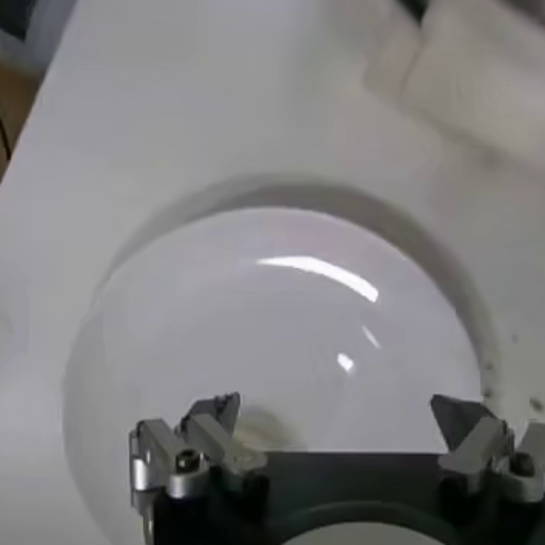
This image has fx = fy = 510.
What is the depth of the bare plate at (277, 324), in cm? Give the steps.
Real span ≈ 28.8 cm
Opposite edges: (65, 375), (455, 311)
Apparent span = sqrt((455 - 65)^2 + (375 - 311)^2) = 395 px
Distance from the camera = focal length * real span / apparent span = 510 * 28.8 / 395 = 37.2 cm
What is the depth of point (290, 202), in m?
0.378
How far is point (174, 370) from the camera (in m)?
0.388
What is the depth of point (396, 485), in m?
0.148
